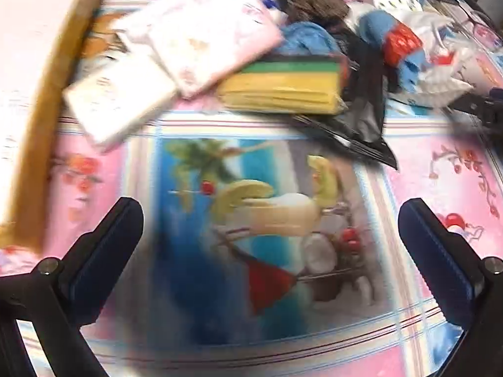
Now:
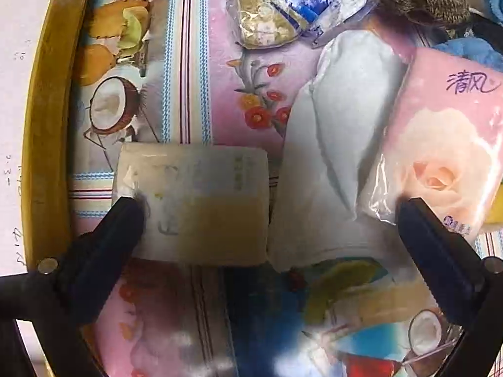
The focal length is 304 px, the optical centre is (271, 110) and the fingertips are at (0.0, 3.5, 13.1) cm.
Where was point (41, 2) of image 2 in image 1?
[59, 3]
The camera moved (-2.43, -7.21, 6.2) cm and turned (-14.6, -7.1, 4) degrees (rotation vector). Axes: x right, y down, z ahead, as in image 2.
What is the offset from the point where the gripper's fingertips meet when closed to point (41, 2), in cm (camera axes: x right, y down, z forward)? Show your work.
Match in image 1: (59, 3)
Lens distortion: large, but it has little effect on this depth
Corrected for the turn = (59, 3) rotated by (14.6, 7.1, -4) degrees = (80, -66)
Shift in y = -66 - 2 = -68 px
Pixels from centre = -66 - 110 = -176 px
Depth = (focal length * move down - pixels from centre * move ahead) / shift = (304 * (-7.21) - (-176) * 6.2) / (-68) = (-2191.84 - (-1091.2)) / (-68) = -1100.64 / (-68) = 16.2 cm
Right of the camera ≈ -16.7 cm
Down from the camera ≈ -7.8 cm
Offset = (right, down, depth) - fingertips = (-16.7, -7.8, 16.2) - (0.0, 3.5, 13.1) = (-16.7, -11.3, 3.1) cm
Is that point where the fingertips would close? no
